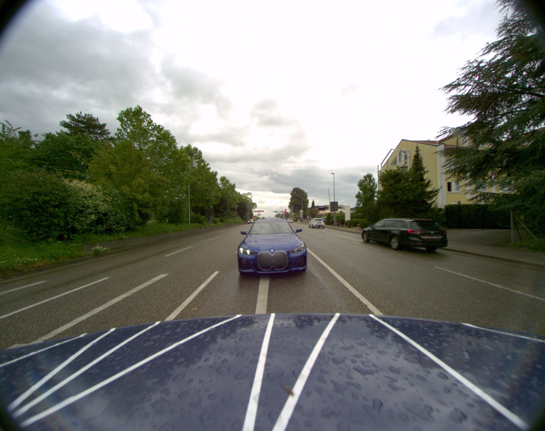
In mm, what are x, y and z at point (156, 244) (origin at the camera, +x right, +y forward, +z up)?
(-8427, 13823, -1904)

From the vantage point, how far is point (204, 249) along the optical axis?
11049 mm

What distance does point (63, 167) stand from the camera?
27300mm

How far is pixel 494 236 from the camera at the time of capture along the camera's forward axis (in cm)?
1157

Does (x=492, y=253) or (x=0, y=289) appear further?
(x=492, y=253)

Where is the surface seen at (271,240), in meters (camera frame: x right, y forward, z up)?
(-0.05, 5.54, -0.67)

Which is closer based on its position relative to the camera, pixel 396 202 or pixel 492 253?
pixel 492 253

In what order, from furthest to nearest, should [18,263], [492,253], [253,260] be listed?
[492,253]
[18,263]
[253,260]

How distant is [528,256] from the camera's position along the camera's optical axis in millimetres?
7409

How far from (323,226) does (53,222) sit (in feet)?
80.3

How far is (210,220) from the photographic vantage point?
31.6m

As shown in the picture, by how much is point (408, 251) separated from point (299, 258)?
5617 mm

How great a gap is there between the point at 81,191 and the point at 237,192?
46.7 metres

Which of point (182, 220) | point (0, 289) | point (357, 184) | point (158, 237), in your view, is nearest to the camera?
point (0, 289)

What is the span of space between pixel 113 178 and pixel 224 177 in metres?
33.8

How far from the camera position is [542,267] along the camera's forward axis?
606 centimetres

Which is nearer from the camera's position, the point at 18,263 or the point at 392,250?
the point at 18,263

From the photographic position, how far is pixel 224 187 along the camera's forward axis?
149 ft

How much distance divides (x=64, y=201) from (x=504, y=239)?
881 inches

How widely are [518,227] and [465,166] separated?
3.54 meters

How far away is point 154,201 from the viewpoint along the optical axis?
13.4 meters

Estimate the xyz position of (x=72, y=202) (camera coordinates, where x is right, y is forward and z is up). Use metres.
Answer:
(-9.25, 8.80, 0.70)

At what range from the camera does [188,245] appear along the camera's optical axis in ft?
42.2
